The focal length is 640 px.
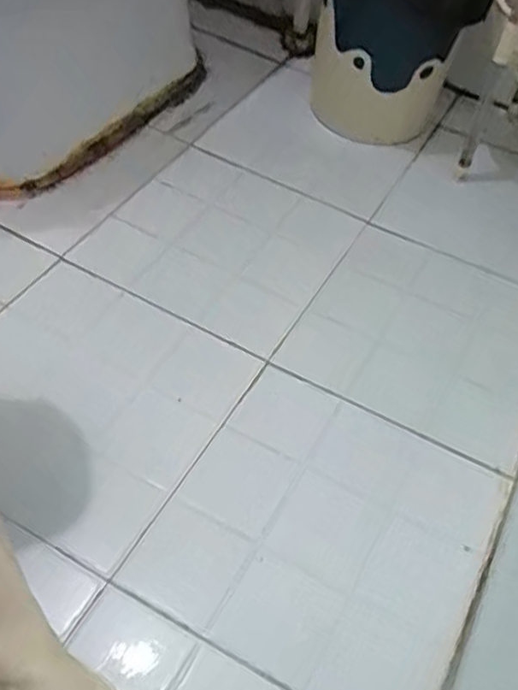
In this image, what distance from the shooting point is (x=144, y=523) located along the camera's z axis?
24.14 inches

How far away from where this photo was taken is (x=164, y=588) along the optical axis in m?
0.573

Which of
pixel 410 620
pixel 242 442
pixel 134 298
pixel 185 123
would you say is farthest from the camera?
pixel 185 123

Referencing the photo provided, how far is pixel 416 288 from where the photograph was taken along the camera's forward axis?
82.7 cm

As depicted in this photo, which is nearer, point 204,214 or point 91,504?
point 91,504

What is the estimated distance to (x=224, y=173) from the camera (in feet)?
3.145

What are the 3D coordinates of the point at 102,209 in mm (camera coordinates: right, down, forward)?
(-217, -187, 901)

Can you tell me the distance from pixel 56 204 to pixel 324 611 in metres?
0.627

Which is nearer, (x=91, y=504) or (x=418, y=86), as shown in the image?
(x=91, y=504)

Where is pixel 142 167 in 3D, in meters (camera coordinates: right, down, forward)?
(-0.175, -0.265, 0.978)

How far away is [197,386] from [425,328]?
297mm

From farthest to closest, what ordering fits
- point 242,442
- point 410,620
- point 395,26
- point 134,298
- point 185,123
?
point 185,123, point 395,26, point 134,298, point 242,442, point 410,620

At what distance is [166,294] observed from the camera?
80.8 cm

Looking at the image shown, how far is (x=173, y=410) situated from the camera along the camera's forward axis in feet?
2.266

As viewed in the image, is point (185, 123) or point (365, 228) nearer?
point (365, 228)

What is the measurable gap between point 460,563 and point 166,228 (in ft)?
1.856

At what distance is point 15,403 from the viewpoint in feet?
2.187

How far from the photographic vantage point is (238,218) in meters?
0.913

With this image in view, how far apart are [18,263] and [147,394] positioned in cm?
27.1

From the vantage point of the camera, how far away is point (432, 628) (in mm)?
571

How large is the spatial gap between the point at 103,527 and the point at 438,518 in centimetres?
33.1

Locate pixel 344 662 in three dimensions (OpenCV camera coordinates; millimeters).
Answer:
(75, 277, 543)

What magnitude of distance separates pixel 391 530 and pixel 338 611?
100mm
